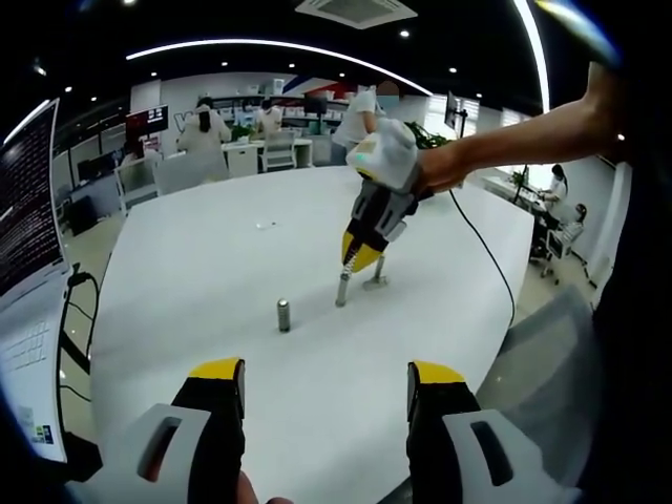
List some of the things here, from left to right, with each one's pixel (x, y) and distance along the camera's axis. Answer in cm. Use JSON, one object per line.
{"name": "white office chair", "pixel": [176, 173], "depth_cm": 91.7}
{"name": "green potted plant", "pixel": [238, 132], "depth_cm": 297.8}
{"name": "white desk", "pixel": [248, 268], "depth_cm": 41.8}
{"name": "white office chair", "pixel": [278, 153], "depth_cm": 280.1}
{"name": "silver metal cylinder", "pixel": [282, 305], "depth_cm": 27.4}
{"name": "white desk", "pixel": [303, 147], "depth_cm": 292.6}
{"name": "computer monitor", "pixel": [315, 105], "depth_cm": 352.2}
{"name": "silver metal cylinder", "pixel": [340, 300], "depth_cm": 35.0}
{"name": "silver metal bolt", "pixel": [377, 280], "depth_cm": 41.0}
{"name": "computer monitor", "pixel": [452, 104], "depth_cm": 150.6}

